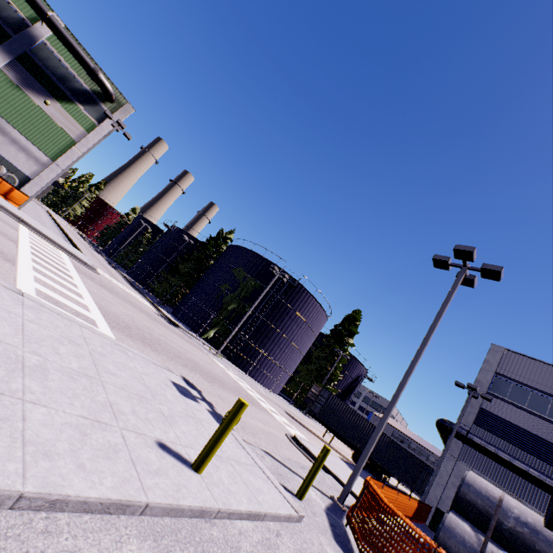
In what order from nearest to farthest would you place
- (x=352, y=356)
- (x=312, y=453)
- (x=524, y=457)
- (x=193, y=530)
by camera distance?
(x=193, y=530) < (x=312, y=453) < (x=524, y=457) < (x=352, y=356)

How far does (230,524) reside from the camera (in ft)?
12.8

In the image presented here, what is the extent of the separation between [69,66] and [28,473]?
36.9 meters

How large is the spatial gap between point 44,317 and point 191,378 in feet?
21.1

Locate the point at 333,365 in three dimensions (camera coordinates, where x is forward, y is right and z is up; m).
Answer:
(40.22, 8.36, -12.88)

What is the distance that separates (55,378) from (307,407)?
4053 centimetres

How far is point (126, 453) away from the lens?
3445 mm

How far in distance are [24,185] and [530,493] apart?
47.7 m

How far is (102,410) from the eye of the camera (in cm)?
393

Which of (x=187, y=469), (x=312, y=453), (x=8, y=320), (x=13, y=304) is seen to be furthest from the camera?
(x=312, y=453)

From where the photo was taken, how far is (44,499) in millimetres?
2264

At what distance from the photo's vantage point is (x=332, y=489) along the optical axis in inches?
391

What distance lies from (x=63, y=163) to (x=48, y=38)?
34.8ft

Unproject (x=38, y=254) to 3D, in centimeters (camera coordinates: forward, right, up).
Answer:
(1216, -1047, 97)

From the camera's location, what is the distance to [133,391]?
17.2ft

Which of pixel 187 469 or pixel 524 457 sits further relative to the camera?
pixel 524 457

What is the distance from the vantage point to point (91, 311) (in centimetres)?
962

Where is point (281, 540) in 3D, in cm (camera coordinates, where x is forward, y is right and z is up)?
(443, 8, -423)

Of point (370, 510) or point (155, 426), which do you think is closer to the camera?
point (155, 426)

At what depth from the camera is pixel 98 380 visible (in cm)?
466

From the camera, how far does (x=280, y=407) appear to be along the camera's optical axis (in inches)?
995

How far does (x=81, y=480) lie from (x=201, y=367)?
42.6 ft
